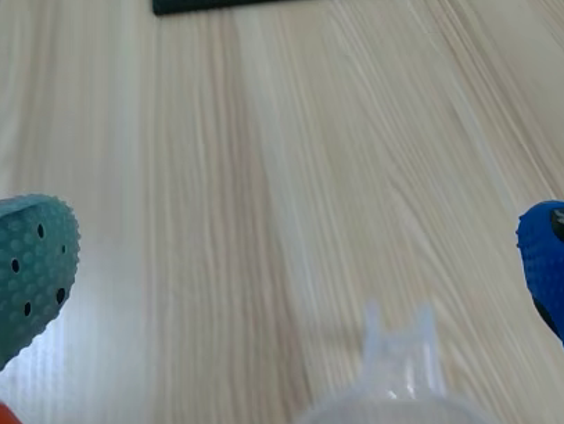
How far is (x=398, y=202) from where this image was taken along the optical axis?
0.34m

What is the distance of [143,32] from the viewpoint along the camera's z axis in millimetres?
466

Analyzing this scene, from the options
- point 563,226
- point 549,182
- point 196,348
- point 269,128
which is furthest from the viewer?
point 269,128

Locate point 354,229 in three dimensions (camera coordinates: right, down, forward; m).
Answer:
(0.045, 0.011, 0.333)

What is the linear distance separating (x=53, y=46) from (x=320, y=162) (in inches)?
10.11

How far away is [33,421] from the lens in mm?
290

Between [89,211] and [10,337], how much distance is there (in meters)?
0.28

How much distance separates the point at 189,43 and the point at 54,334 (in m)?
0.25

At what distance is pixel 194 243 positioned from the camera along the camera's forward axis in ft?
1.12

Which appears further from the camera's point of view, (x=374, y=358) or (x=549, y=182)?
(x=549, y=182)

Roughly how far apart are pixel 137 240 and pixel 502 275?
220 millimetres

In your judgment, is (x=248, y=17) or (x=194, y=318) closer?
(x=194, y=318)

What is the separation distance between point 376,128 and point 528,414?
0.686 ft

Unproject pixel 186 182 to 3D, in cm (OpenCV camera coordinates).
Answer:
(-6.2, -2.0, 36.9)

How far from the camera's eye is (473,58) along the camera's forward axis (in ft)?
1.34

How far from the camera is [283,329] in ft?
0.99

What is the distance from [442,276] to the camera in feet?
1.00

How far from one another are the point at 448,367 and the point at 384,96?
0.677 feet

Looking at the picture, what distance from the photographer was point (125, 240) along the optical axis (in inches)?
13.70

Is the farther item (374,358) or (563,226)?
(374,358)

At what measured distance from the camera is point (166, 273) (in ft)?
1.08

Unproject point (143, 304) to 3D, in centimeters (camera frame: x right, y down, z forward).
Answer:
(-7.8, 5.3, 32.1)

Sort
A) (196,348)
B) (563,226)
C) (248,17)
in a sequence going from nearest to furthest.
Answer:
(563,226)
(196,348)
(248,17)
